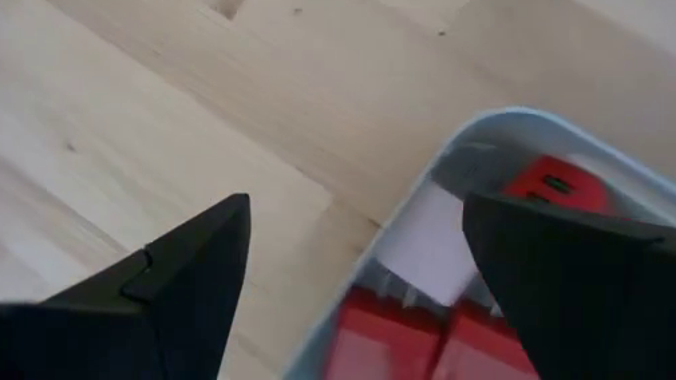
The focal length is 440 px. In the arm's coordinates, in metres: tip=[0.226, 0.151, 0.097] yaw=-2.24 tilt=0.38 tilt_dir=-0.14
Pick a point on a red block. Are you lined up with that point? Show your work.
Red block: pixel (387, 335)
Spot straight below the gripper: (387, 167)
Gap right in the image ~ 0.002 m
Gap up in the image ~ -0.071 m
Image right, in the arm's axes = (cos(yaw), sin(yaw)) = (cos(-2.24), sin(-2.24)) = (-0.620, -0.784)
Image up, in the arm's axes = (-sin(yaw), cos(yaw)) = (0.784, -0.620)
Move = gap right * image right + gap up * image up = 0.002 * (-0.620, -0.784) + (-0.071) * (0.784, -0.620) = (-0.057, 0.042) m
Target = tip + move = (0.226, 0.151) + (-0.057, 0.042) = (0.169, 0.193) m
Distance to move = sqrt((-0.057)**2 + 0.042**2) = 0.071 m
Lined up (within 0.02 m)? 0.071 >= 0.02, so no
